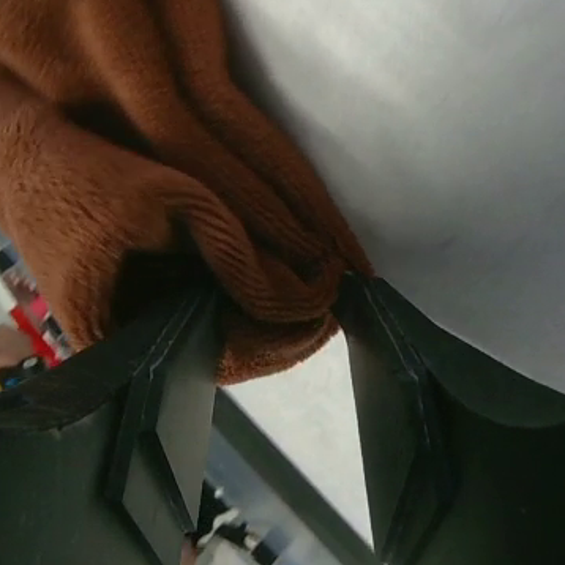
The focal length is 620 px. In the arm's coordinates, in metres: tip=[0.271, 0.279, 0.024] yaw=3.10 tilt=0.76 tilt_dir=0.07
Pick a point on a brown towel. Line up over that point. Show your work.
Brown towel: at (108, 142)
Going straight down, the gripper lands at: (273, 278)
Offset right in the picture ≈ -0.036 m
Offset up in the picture ≈ 0.032 m
Picture right, in the arm's axes = (cos(yaw), sin(yaw)) = (cos(3.10), sin(3.10)) = (-0.999, 0.042)
Picture up, in the arm's axes = (-sin(yaw), cos(yaw)) = (-0.042, -0.999)
Move = offset right × picture right + offset up × picture up = -0.036 × (-0.999, 0.042) + 0.032 × (-0.042, -0.999) = (0.035, -0.033) m
New position = tip + move = (0.271, 0.279) + (0.035, -0.033) = (0.306, 0.246) m
Length of the move = √(0.035² + (-0.033)²) = 0.048 m
Lined up already (within 0.02 m)? 0.048 ≥ 0.02, so no
